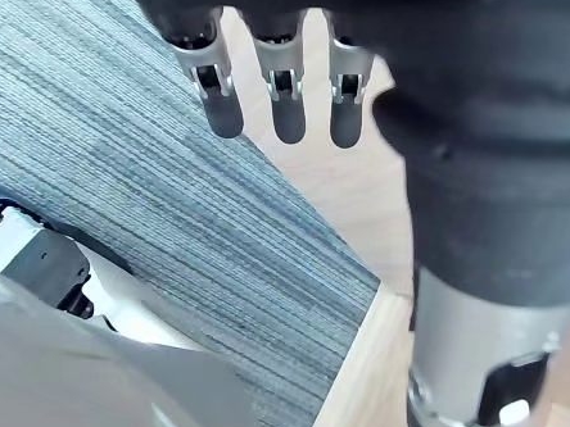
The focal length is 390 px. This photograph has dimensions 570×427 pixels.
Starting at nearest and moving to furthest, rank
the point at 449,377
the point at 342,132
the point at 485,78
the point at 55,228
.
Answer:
1. the point at 485,78
2. the point at 449,377
3. the point at 342,132
4. the point at 55,228

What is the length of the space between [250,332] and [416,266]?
516 millimetres

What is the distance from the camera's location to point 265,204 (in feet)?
1.888

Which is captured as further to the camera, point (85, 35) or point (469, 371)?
point (85, 35)

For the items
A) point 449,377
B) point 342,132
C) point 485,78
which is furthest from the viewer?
point 342,132

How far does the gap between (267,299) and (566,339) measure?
1.197 feet

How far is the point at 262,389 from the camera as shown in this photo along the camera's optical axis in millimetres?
544

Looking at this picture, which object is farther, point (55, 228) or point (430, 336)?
point (55, 228)

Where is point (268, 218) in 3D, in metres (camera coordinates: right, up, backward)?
(-0.021, -0.007, -0.574)

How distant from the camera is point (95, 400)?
0.113 m

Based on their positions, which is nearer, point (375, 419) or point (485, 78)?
point (485, 78)

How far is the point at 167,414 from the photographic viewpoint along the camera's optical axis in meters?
0.128

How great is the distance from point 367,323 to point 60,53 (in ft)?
1.789

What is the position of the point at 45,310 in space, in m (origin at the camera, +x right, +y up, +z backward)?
(-0.077, -0.032, -0.140)

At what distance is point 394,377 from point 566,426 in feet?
0.978

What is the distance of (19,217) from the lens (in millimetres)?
437

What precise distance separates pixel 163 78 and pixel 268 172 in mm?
187

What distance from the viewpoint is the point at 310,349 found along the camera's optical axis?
1.872ft

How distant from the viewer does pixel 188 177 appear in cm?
54.6

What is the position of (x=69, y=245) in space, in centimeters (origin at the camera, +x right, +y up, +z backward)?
(-20.0, -3.0, -40.0)

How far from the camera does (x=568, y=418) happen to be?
55.7cm

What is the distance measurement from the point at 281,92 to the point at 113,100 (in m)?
0.438

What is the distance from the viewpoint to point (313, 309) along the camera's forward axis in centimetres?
58.0
